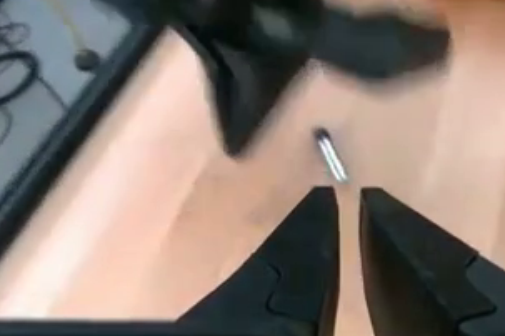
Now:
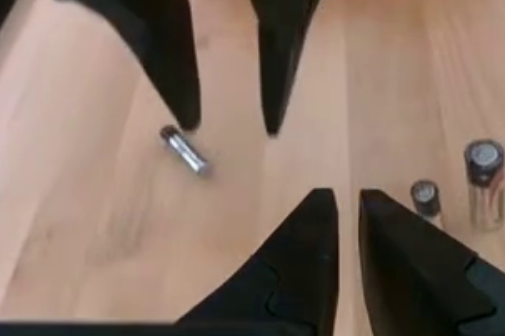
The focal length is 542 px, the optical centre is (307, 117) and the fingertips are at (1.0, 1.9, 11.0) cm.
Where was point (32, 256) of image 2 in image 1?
[196, 207]
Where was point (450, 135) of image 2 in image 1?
out of view
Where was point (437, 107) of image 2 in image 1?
out of view
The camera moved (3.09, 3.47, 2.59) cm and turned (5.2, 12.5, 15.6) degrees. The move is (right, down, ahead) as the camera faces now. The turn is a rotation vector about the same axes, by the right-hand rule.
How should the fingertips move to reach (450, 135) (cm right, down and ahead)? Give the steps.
Same point in image 1: out of view, so can't triangulate
Depth ≈ 26.5 cm
Right of the camera = (x - centre x) × depth / focal length = (450 - 307) × 26.5 / 542 = 7.0 cm
Down from the camera = (y - centre y) × depth / focal length = (135 - 117) × 26.5 / 542 = 0.9 cm
From the fingertips = (right, down, depth) - fingertips = (7.0, 0.9, 26.5) - (1.0, 1.9, 11.0) = (6.0, -1.0, 15.5) cm
Would closing now pinch that exact spot? no
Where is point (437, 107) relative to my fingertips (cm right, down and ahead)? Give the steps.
Same point in image 1: out of view, so can't triangulate
Depth ≈ 27.7 cm
Right of the camera = (x - centre x) × depth / focal length = (437 - 307) × 27.7 / 542 = 6.6 cm
Down from the camera = (y - centre y) × depth / focal length = (107 - 117) × 27.7 / 542 = -0.5 cm
From the fingertips = (right, down, depth) - fingertips = (6.6, -0.5, 27.7) - (1.0, 1.9, 11.0) = (5.6, -2.4, 16.7) cm
Would closing now pinch that exact spot? no
